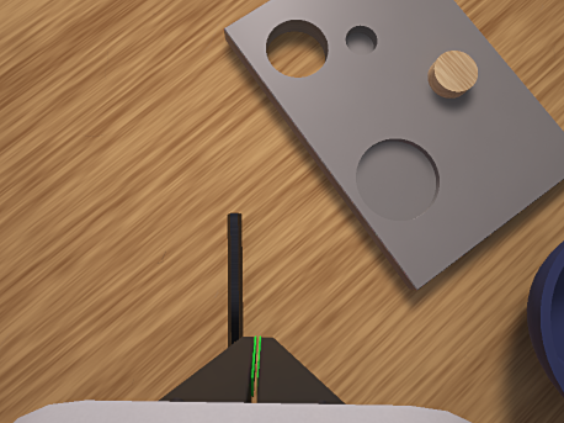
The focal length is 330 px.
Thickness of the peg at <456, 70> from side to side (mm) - 24 millimetres
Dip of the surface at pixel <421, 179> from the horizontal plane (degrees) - 0°
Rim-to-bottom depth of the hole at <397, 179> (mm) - 4 millimetres
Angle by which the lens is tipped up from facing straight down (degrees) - 10°
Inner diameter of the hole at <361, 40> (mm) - 18 millimetres
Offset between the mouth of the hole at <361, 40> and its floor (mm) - 6 millimetres
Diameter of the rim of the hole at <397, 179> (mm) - 45 millimetres
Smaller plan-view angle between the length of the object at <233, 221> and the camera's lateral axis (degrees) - 88°
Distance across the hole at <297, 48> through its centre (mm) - 35 millimetres
